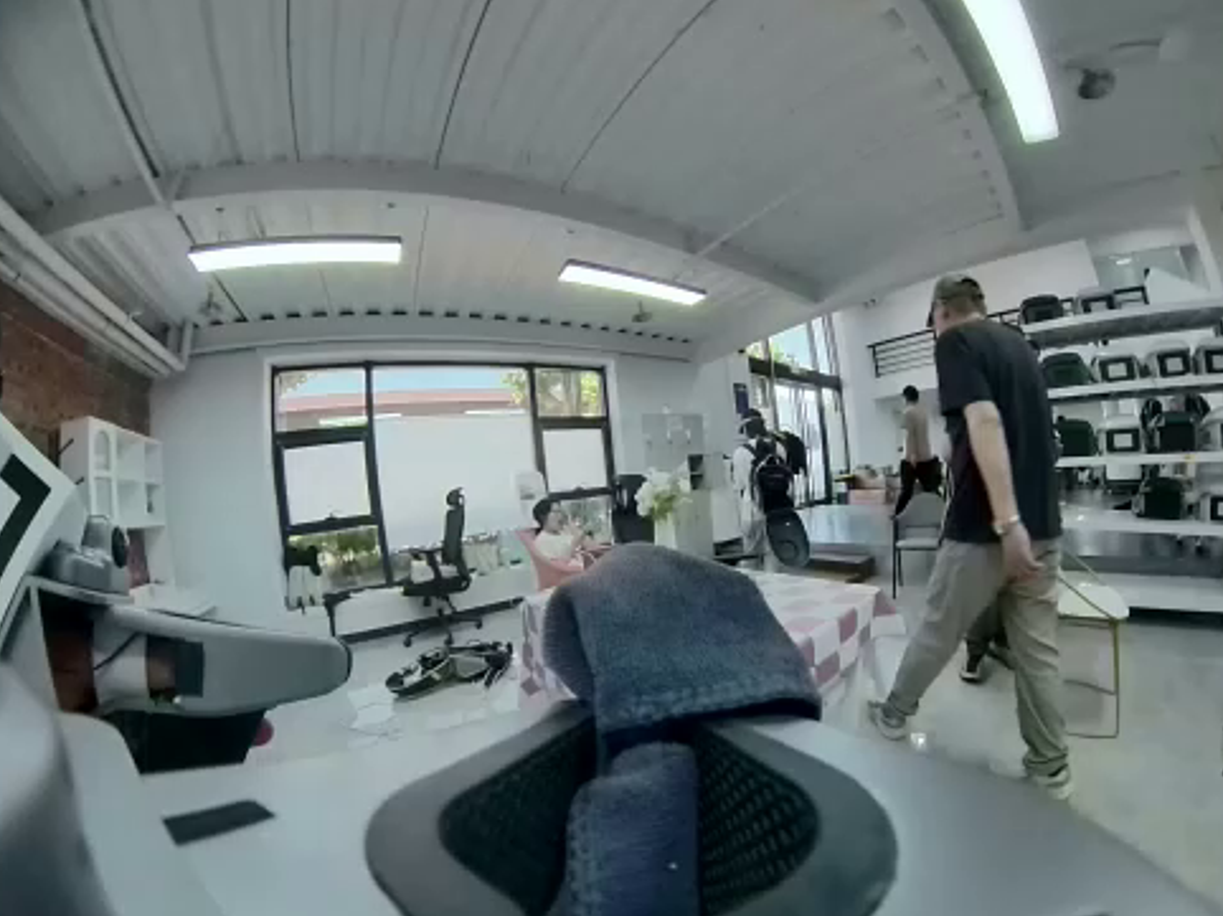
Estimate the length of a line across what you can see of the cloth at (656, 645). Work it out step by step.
Real size: about 6.3 cm
Edge pixels: (552, 670), (774, 618)
Apparent size = sqrt((774 - 552)^2 + (670 - 618)^2) = 228 px
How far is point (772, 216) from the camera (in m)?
2.252
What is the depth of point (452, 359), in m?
3.525
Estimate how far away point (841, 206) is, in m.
2.080
